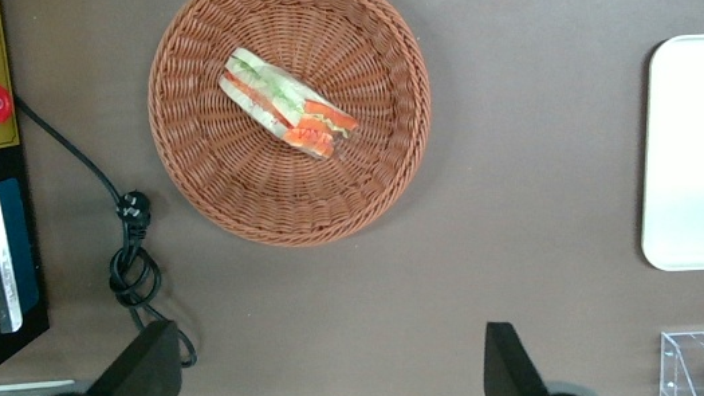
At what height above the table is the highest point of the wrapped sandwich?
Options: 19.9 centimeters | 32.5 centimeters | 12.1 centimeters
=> 12.1 centimeters
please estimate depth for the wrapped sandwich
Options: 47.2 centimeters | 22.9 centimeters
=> 47.2 centimeters
